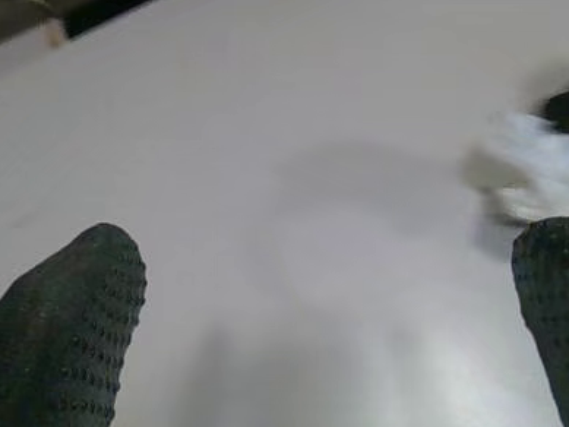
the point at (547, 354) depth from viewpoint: 91 mm.
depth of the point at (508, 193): 292 mm.
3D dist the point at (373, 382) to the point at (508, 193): 124 mm.
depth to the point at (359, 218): 297 mm.
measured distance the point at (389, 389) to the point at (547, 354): 140 mm.
